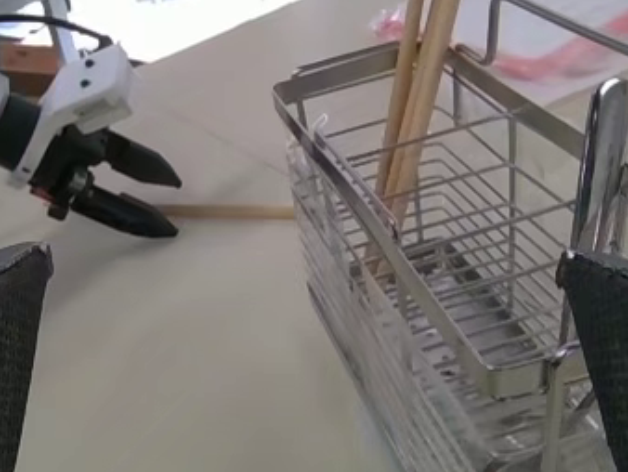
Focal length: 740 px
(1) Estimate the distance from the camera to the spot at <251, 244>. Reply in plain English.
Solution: 48.2 cm.
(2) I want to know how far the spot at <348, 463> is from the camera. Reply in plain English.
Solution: Around 33.7 cm.
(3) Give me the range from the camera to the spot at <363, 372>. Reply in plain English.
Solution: 35.9 cm or so.
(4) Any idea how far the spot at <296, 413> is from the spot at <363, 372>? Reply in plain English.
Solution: Roughly 3.9 cm.
